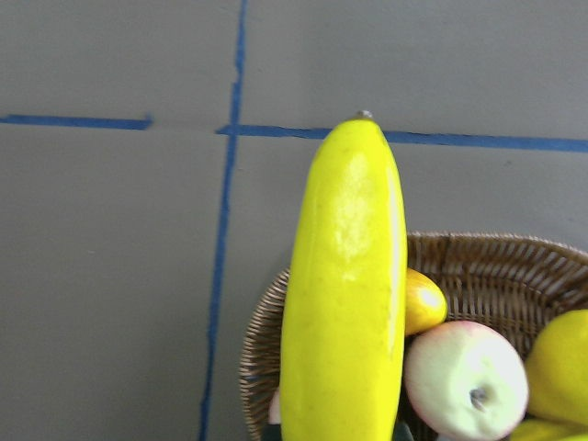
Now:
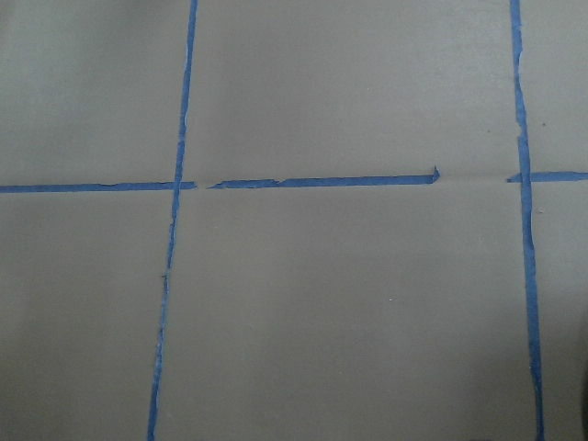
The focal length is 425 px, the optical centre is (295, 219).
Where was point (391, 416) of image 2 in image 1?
[78, 369]
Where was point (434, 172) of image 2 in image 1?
[147, 117]
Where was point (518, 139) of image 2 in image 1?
[233, 85]
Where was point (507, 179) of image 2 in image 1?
[216, 131]
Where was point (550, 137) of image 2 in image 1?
[265, 85]
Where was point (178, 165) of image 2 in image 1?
out of view
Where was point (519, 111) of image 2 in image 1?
[239, 53]
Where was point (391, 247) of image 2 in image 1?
[97, 198]
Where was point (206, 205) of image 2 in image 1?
out of view
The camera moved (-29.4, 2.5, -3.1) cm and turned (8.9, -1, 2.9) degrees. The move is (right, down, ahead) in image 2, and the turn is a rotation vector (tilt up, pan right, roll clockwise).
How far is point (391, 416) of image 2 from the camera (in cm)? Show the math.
In image 1: (78, 369)
Lens distortion: small
Corrected for the turn = (78, 369) rotated by (-8.9, 1, -2.9) degrees = (82, 458)
Parallax in x = 82 − 391 = -309 px
Pixels from centre = 82 − 295 = -213 px
Depth = (focal length × move right − pixels from centre × move ahead) ÷ parallax = (425 × (-29.4) − (-213) × (-3.1)) ÷ (-309) = (-12495 − 660.3) ÷ (-309) = -13155.3 ÷ (-309) = 42.6 cm
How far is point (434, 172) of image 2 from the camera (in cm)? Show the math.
In image 1: (147, 117)
Lens distortion: small
Corrected for the turn = (147, 117) rotated by (-8.9, 1, -2.9) degrees = (155, 192)
Parallax in x = 155 − 434 = -279 px
Pixels from centre = 155 − 295 = -140 px
Depth = (focal length × move right − pixels from centre × move ahead) ÷ parallax = (425 × (-29.4) − (-140) × (-3.1)) ÷ (-279) = (-12495 − 434) ÷ (-279) = -12929 ÷ (-279) = 46.3 cm
